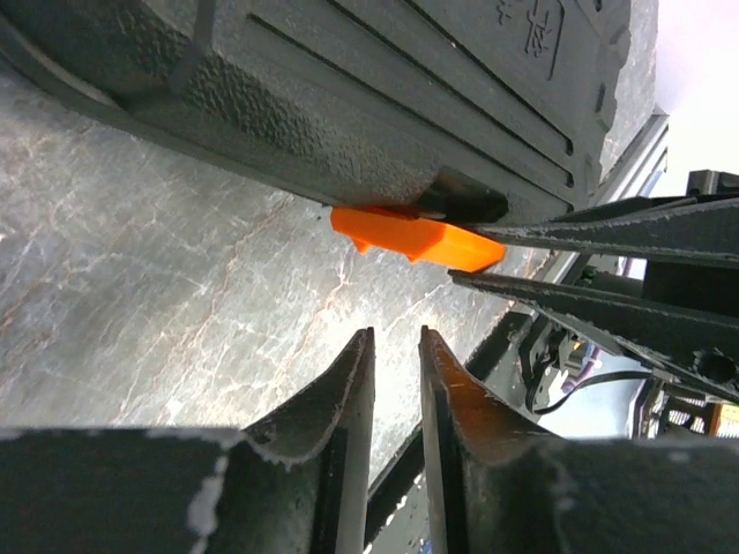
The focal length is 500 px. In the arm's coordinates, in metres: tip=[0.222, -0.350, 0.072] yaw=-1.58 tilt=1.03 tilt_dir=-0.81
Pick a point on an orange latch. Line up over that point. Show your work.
Orange latch: at (431, 241)
Where the gripper would land: (268, 302)
Error right in the picture ≈ 0.008 m
Error up in the picture ≈ 0.030 m
Picture right, in the arm's axes = (cos(yaw), sin(yaw)) = (cos(-1.58), sin(-1.58)) = (-0.009, -1.000)
Picture up, in the arm's axes = (-sin(yaw), cos(yaw)) = (1.000, -0.009)
Move = error right × picture right + error up × picture up = 0.008 × (-0.009, -1.000) + 0.030 × (1.000, -0.009) = (0.030, -0.008) m
Goal = tip + move = (0.222, -0.350) + (0.030, -0.008) = (0.252, -0.358) m
Length of the move = √(0.030² + (-0.008)²) = 0.031 m
Lined up to begin with (within 0.02 m)? 0.031 ≥ 0.02, so no
